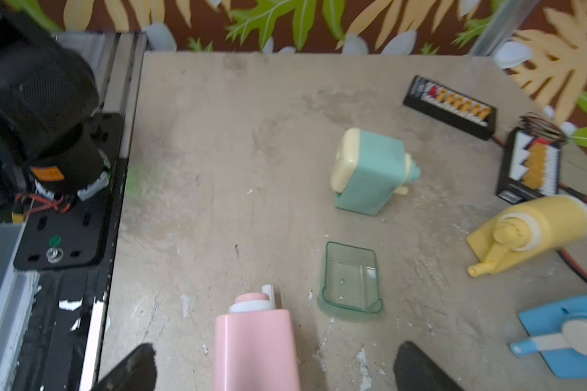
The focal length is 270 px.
### How far is the pink pencil sharpener from the fingertips, broken down into sideways, up-down and forward-back?
1) left: 12 millimetres, then up: 68 millimetres, then forward: 42 millimetres
2) left: 12 millimetres, then down: 68 millimetres, then forward: 42 millimetres
2) left: 12 millimetres, then down: 68 millimetres, then forward: 42 millimetres

